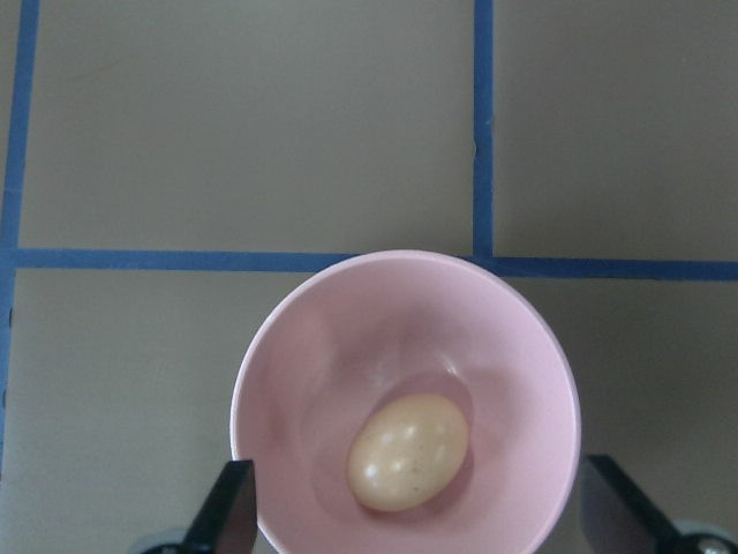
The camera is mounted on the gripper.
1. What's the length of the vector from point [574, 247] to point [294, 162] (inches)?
about 5.6 inches
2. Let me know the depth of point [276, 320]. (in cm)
about 20.1 centimetres
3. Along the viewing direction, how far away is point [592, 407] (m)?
about 0.251 metres
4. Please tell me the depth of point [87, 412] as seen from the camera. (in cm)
about 25.2 centimetres
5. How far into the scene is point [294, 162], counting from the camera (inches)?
about 10.2 inches
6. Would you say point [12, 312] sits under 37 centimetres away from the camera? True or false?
true
